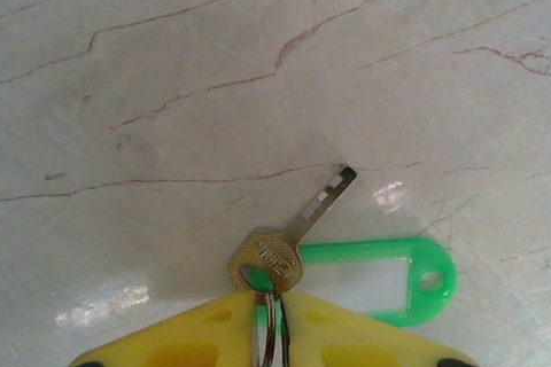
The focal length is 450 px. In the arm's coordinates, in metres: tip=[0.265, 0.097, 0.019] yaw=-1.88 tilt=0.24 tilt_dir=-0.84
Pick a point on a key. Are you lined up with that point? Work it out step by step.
Key: at (270, 251)
Going straight down, the gripper lands at: (266, 295)
Error right in the image ≈ 0.001 m
Error up in the image ≈ 0.011 m
Image right, in the arm's axes = (cos(yaw), sin(yaw)) = (cos(-1.88), sin(-1.88)) = (-0.304, -0.953)
Image up, in the arm's axes = (-sin(yaw), cos(yaw)) = (0.953, -0.304)
Move = error right × image right + error up × image up = 0.001 × (-0.304, -0.953) + 0.011 × (0.953, -0.304) = (0.010, -0.004) m
Goal = tip + move = (0.265, 0.097) + (0.010, -0.004) = (0.275, 0.093) m
Distance to move = √(0.010² + (-0.004)²) = 0.011 m
Lined up (within 0.02 m)? 0.011 < 0.02, so yes
